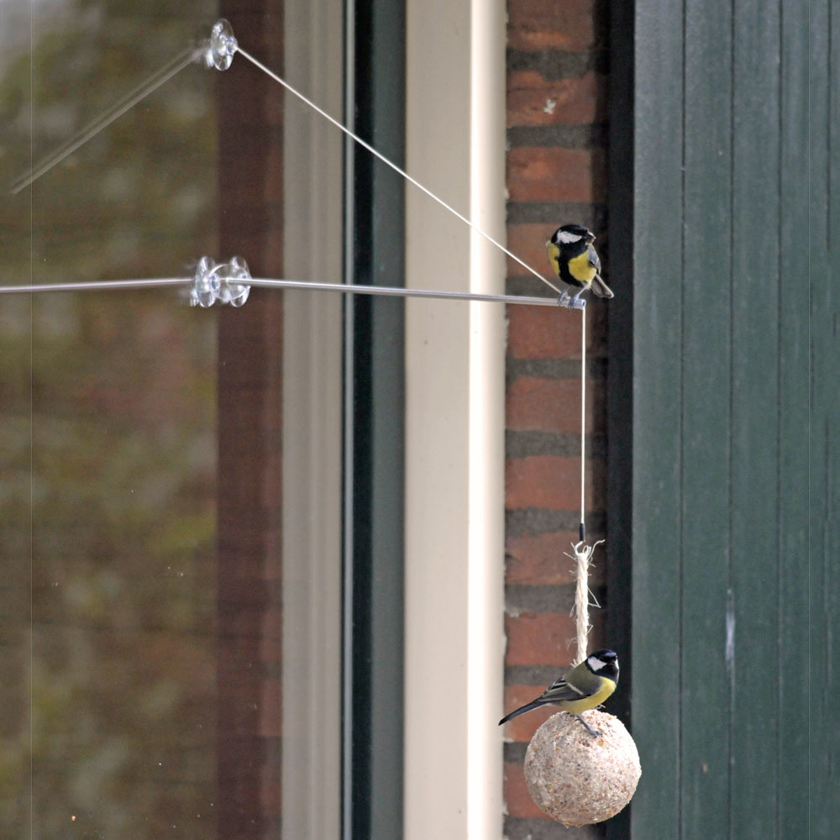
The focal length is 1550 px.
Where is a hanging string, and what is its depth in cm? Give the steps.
Position in the image: (582, 548)
Endpoints: (582, 659), (585, 309)
Size in the image = √((585 - 582)² + (659 - 309)²) = 350 px
Real size ≈ 35.0 cm
Distance from the camera = focal length · real size / size in the image = 1550 · 35.0 / 350 = 155.0 cm
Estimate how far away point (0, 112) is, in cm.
108.0
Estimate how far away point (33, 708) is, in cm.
113.7
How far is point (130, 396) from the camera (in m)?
1.266
